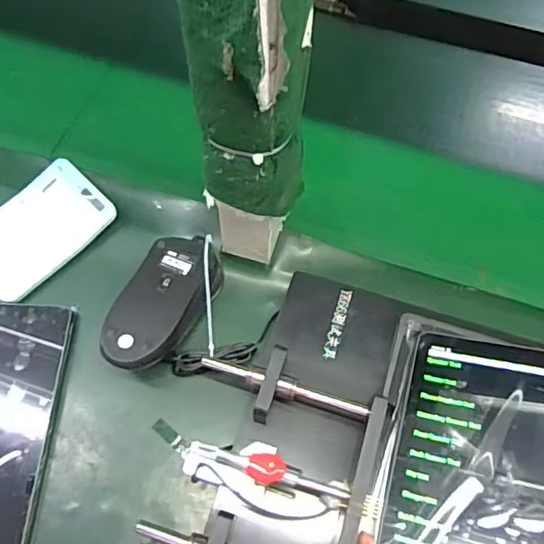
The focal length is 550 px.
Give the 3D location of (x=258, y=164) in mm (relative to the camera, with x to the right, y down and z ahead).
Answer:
(-8, -65, 330)

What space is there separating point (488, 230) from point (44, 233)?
1.276ft

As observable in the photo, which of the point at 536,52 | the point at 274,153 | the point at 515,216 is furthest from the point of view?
the point at 536,52

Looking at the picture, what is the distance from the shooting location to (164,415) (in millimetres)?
409

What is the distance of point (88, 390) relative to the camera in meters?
0.42

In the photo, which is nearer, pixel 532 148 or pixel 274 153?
pixel 274 153

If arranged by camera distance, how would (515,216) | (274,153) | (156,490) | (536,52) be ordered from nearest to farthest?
(274,153) < (156,490) < (515,216) < (536,52)

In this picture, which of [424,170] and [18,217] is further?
[424,170]

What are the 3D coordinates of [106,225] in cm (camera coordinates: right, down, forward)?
(-13.9, -4.0, 46.5)

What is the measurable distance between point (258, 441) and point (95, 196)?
24.6cm

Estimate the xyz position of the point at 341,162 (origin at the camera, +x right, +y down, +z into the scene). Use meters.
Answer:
(0.065, -0.102, 0.507)

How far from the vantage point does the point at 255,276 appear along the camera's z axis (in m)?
0.46

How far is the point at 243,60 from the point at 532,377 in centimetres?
27.5

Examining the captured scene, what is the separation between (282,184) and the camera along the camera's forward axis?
350mm

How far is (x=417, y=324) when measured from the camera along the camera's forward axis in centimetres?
40.4

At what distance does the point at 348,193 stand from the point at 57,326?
0.27m

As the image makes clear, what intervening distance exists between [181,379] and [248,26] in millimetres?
269

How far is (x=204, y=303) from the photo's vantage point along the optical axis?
1.388ft

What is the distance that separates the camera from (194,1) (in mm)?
240

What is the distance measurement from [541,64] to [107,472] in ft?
1.96

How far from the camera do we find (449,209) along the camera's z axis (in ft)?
1.64

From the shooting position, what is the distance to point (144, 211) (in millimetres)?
479

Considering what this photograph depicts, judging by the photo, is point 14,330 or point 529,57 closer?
point 14,330
